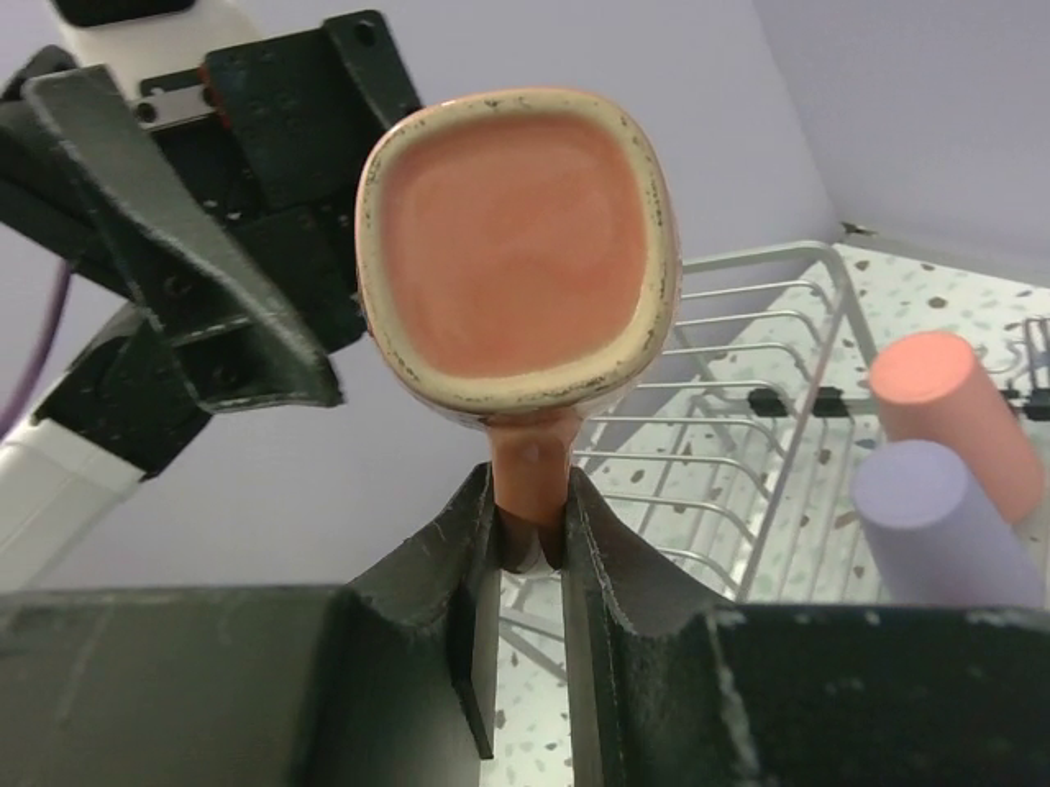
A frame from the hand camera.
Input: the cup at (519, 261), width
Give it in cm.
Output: Close to 3.9 cm.
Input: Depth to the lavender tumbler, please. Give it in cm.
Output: Depth: 34.2 cm.
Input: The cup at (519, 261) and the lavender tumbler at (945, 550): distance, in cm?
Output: Around 35.5 cm.
